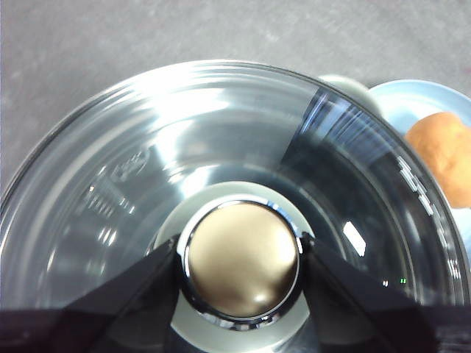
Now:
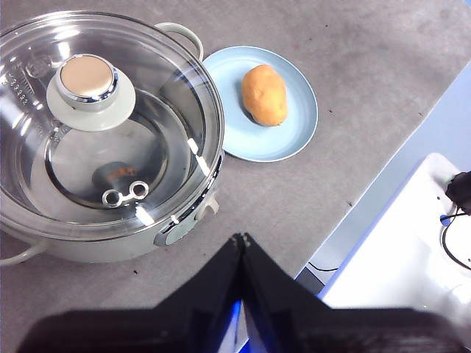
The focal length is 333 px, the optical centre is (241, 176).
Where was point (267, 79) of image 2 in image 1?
[457, 139]
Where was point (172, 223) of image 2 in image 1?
out of view
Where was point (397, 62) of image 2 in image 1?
out of view
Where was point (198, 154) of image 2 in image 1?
hidden
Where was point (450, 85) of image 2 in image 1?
out of view
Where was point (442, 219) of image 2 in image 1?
out of view
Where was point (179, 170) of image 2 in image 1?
hidden
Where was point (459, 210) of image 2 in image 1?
out of view
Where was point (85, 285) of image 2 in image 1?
out of view
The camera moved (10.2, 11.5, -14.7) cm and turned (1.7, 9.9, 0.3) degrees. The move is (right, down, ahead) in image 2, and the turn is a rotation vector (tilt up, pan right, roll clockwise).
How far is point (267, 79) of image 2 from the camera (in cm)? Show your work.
Same point in image 1: (457, 139)
Lens distortion: small
Without the rotation = (457, 139) rotated by (-1.7, -9.9, -0.3) degrees = (382, 151)
Parallax in x = 382 − 267 = 115 px
Pixels from centre = 382 − 241 = 141 px
Depth = (focal length × move right − pixels from centre × move ahead) ÷ parallax = (333 × 10.2 − 141 × (-14.7)) ÷ 115 = (3396.6 − (-2072.7)) ÷ 115 = 5469.3 ÷ 115 = 47.6 cm
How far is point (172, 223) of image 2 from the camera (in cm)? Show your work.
Same point in image 1: out of view, so can't triangulate
Depth ≈ 31.7 cm
